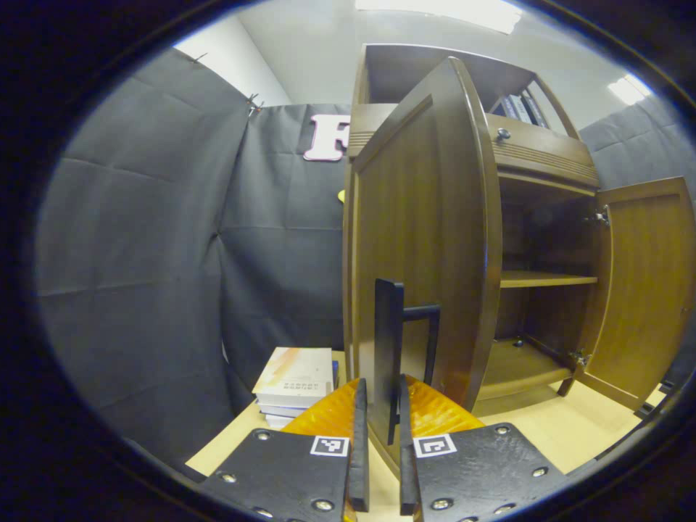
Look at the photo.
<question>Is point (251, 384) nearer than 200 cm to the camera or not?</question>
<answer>Yes.</answer>
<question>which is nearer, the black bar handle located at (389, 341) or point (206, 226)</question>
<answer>The black bar handle located at (389, 341) is nearer the lens.</answer>
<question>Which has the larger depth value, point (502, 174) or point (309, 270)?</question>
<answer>Looks like point (309, 270).</answer>
